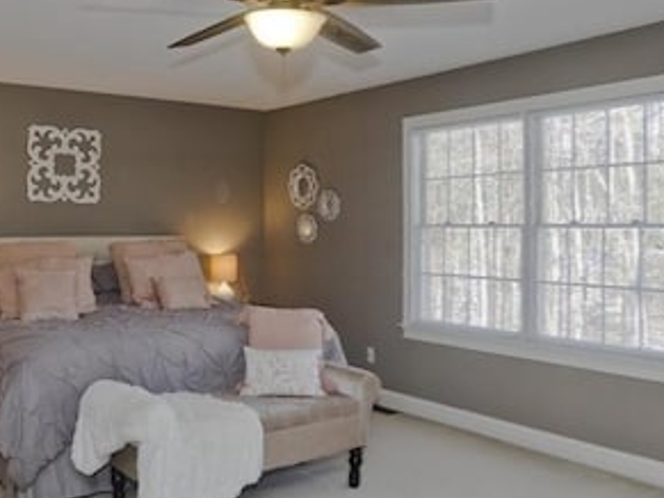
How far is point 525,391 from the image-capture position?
503cm

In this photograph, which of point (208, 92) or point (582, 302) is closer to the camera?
point (582, 302)

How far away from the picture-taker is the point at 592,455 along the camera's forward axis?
183 inches

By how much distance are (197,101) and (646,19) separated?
373 centimetres

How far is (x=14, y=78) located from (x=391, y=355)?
11.7 feet

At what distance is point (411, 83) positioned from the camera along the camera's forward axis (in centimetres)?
571

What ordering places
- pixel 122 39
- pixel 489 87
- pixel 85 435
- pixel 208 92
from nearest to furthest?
pixel 85 435, pixel 122 39, pixel 489 87, pixel 208 92

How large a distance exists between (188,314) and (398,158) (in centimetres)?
201

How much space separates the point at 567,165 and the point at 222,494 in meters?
2.93

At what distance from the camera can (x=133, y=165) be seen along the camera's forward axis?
20.7 ft

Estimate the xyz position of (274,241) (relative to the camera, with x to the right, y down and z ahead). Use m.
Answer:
(-0.55, -0.08, 7.05)

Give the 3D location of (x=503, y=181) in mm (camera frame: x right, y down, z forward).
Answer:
(1144, -460, 5270)

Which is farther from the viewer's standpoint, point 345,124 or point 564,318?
point 345,124

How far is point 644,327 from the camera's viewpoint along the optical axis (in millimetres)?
4534

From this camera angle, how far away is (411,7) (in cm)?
385

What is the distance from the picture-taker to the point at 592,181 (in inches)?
188

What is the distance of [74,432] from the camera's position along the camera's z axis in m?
3.70

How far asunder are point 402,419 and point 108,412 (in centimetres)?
265

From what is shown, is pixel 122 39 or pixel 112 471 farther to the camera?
pixel 122 39

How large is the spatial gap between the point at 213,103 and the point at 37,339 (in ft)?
11.0

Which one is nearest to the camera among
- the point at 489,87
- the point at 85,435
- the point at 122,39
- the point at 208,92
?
the point at 85,435

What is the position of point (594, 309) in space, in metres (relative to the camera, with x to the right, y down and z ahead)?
(1.57, 0.36, 4.78)

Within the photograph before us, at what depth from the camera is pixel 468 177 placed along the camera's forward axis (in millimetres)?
5469
